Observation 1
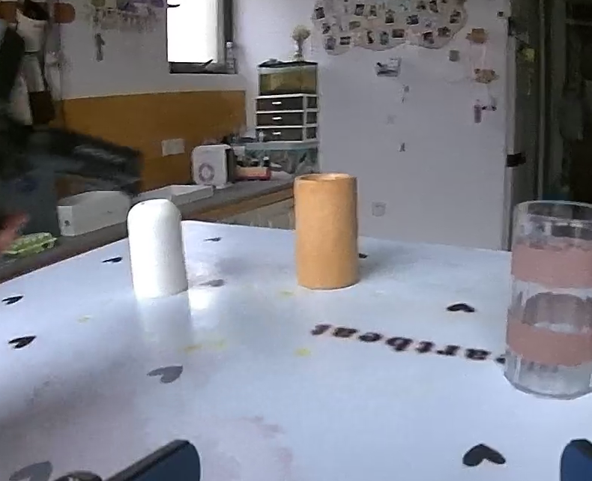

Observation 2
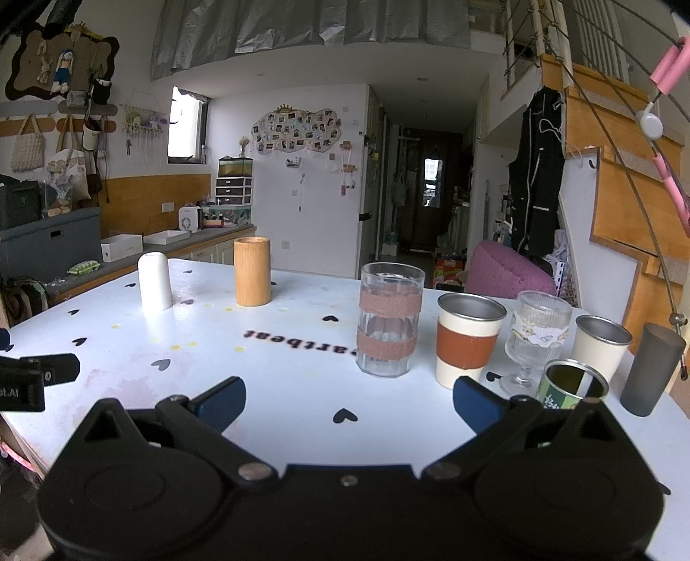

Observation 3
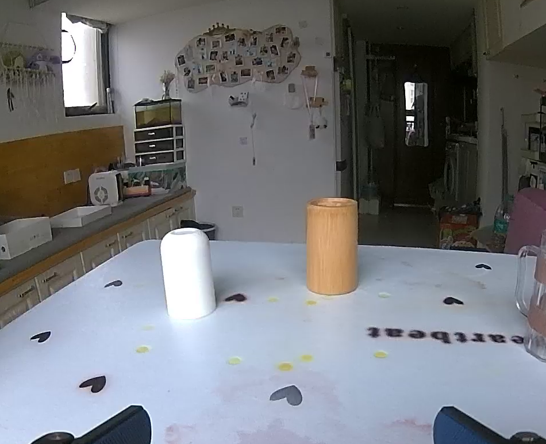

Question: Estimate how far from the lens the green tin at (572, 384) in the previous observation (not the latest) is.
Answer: Estimated at 27 cm.

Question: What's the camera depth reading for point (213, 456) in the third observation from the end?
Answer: Point (213, 456) in the third observation from the end sits about 30 cm away.

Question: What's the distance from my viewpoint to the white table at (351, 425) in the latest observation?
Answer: Maybe 29 cm.

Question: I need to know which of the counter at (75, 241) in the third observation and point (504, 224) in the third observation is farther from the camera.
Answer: Point (504, 224) in the third observation is the more distant one.

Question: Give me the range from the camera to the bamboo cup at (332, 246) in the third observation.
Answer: It's 53 cm away.

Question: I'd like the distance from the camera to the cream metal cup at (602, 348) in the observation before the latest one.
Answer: It's 27 cm away.

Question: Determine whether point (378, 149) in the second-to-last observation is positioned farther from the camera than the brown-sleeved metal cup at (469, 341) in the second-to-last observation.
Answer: Yes

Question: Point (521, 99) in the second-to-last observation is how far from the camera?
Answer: 112 cm, roughly.

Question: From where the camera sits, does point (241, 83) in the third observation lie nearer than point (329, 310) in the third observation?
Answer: No

